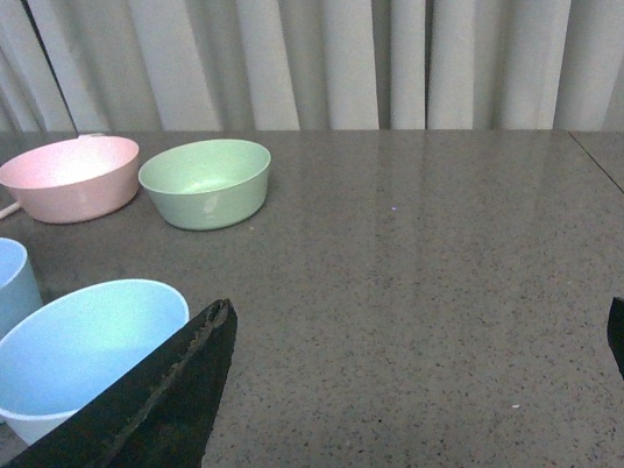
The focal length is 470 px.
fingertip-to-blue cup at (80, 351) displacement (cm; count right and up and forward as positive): [-15, -11, +9]
